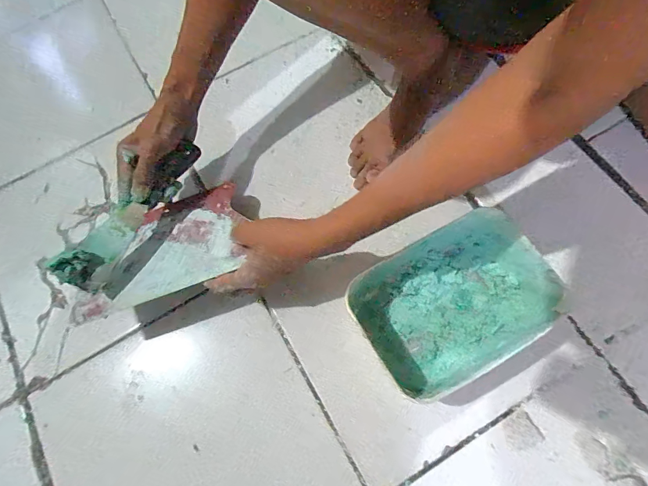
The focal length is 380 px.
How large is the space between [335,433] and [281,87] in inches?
18.91

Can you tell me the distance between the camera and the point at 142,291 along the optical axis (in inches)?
15.48

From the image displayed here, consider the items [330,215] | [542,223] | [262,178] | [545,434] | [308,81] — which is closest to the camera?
[330,215]

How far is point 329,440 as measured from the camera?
16.48 inches

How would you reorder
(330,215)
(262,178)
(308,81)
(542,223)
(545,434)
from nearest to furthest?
(330,215), (545,434), (542,223), (262,178), (308,81)

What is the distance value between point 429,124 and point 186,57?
0.287 meters

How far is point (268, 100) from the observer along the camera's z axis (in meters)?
0.567

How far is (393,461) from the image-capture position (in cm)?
40.3

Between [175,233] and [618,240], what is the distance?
0.506 metres

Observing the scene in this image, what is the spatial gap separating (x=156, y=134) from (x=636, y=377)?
1.917ft

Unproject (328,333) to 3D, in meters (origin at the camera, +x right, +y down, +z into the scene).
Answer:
(0.004, 0.107, 0.450)

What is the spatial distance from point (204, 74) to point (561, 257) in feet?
1.557

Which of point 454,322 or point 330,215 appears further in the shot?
point 454,322

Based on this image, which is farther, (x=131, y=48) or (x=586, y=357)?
(x=131, y=48)

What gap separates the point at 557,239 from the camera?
456 mm

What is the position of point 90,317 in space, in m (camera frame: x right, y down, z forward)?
(-0.244, 0.077, 0.392)

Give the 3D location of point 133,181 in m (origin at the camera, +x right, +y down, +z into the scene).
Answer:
(-0.207, -0.066, 0.407)

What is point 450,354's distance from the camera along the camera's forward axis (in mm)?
429

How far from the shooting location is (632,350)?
0.415 meters

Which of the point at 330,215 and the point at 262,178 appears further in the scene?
the point at 262,178

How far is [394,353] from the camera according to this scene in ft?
1.433

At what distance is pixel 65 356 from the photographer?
0.451m

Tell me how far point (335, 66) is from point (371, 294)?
0.368m
